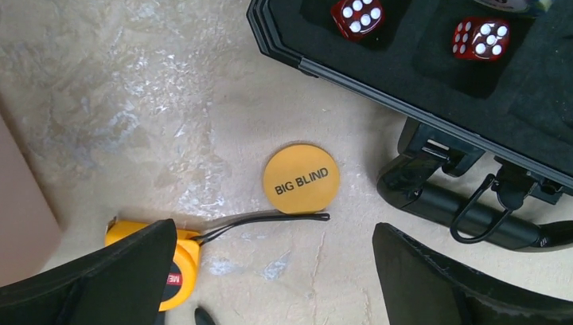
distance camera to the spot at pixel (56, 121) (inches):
7.9
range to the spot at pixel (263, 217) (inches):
8.8
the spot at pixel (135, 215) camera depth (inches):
8.7
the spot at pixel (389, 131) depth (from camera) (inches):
8.3
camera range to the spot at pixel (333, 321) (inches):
10.2
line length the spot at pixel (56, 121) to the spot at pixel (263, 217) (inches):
5.3
